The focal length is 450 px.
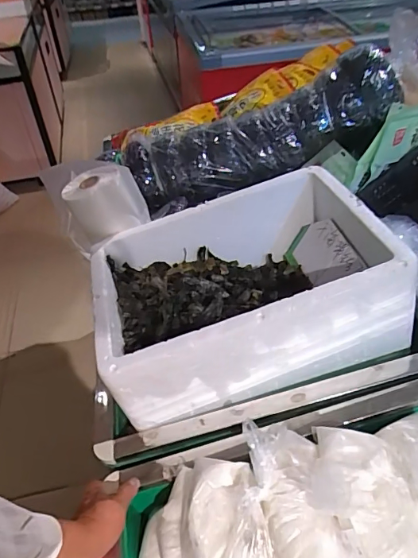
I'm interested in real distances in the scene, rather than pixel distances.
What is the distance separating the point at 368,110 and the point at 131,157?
0.582 m

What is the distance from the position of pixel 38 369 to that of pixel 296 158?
1256 mm

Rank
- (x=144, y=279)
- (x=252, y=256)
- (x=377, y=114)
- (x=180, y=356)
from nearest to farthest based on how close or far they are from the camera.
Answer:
(x=180, y=356), (x=144, y=279), (x=252, y=256), (x=377, y=114)

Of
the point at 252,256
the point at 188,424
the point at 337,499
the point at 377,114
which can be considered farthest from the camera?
the point at 377,114

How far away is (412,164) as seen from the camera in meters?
0.950

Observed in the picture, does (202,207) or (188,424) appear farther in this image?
(202,207)

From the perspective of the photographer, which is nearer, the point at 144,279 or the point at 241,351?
the point at 241,351

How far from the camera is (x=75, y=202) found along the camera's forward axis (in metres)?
0.788

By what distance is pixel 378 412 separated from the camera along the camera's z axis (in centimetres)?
60.5

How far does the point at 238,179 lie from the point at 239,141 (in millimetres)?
89

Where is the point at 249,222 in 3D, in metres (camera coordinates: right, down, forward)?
(0.077, -0.108, 0.855)

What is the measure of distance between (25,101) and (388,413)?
2208 mm

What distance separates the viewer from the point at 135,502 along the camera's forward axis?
25.46 inches

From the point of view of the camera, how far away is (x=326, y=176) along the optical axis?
82.2cm

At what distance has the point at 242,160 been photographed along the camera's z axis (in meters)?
1.077

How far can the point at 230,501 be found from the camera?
0.504m

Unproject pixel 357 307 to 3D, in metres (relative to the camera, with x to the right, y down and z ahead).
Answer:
(0.203, 0.039, 0.611)

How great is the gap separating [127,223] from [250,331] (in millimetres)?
357

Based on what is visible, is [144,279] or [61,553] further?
[144,279]

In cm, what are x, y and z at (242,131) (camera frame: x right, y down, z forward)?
(8.3, -36.1, 109.0)

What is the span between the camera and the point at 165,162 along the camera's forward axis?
3.560 feet

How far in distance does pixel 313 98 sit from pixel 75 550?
102.3cm

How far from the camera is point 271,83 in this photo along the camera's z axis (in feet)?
4.521
